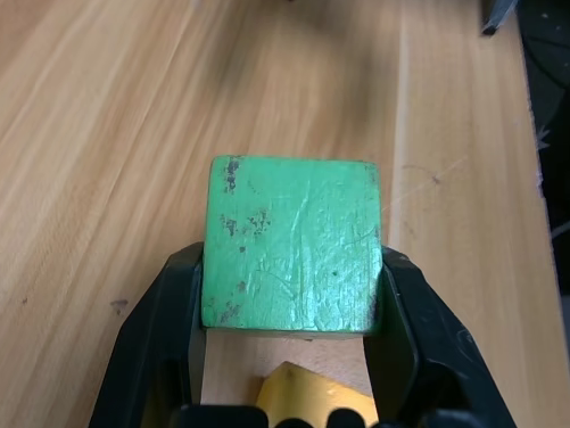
(1) Give me the depth of the point at [404, 128]. Roughly is fine.
Solution: 27 cm
(2) how far between the point at [148, 228] and the point at [500, 99]
Roughly is fine.
Solution: 24 cm
(3) nearer the camera? the point at [500, 99] or the point at [186, 281]
Solution: the point at [186, 281]
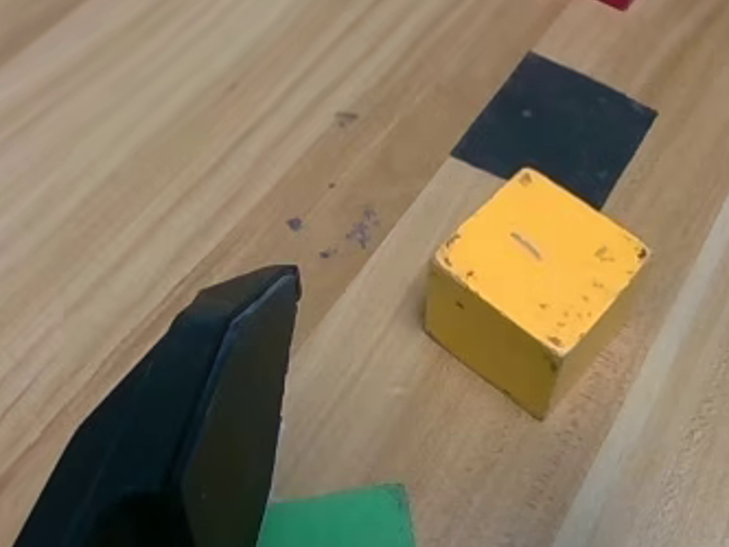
(4) Give me the depth of the point at [31, 173]. Roughly is fine.
Solution: 27 cm
(5) how far between the point at [193, 528] and the point at [489, 84]
Roughly is fine.
Solution: 22 cm
(6) nearer the camera? the point at [666, 447] or the point at [193, 528]
Solution: the point at [193, 528]
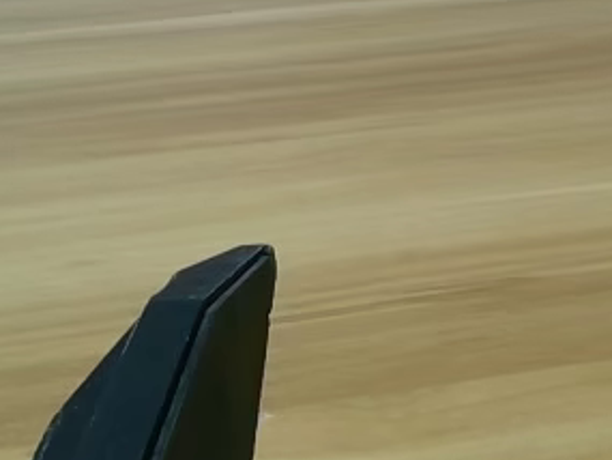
(7) Give me the depth of the point at [413, 39]. Roughly is fine.
Solution: 44 cm
(8) how far between the point at [119, 297] and the point at [312, 366]
Roughly is fine.
Solution: 7 cm
(9) nearer the camera? the point at [486, 237] or the point at [312, 366]
Solution: the point at [312, 366]
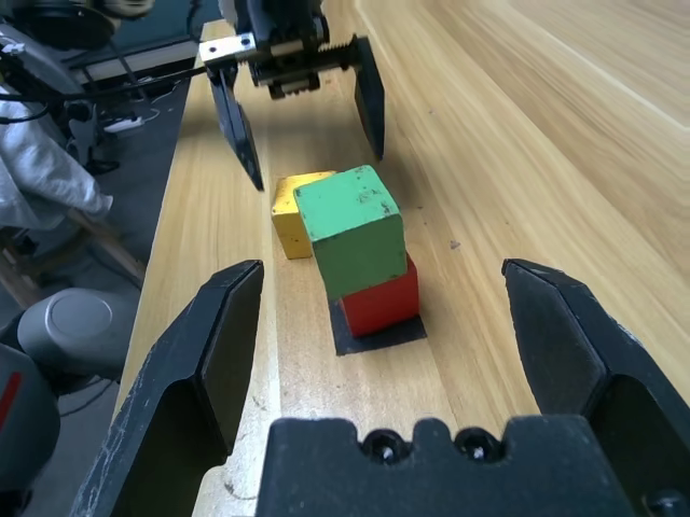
(10) Give me the depth of the point at [156, 400]. Roughly is fine.
Solution: 8 cm
(11) how far between the point at [259, 53] and the point at [147, 401]
Roughly is fine.
Solution: 26 cm
(12) nearer the camera? the point at [165, 308] or the point at [315, 111]
Solution: the point at [165, 308]
